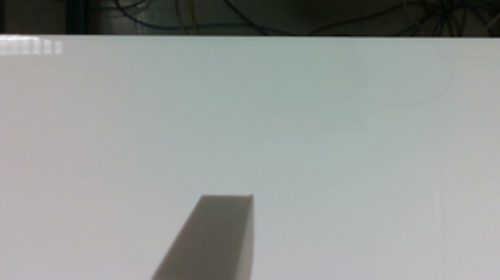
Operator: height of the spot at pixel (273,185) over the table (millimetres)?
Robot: roughly 0mm
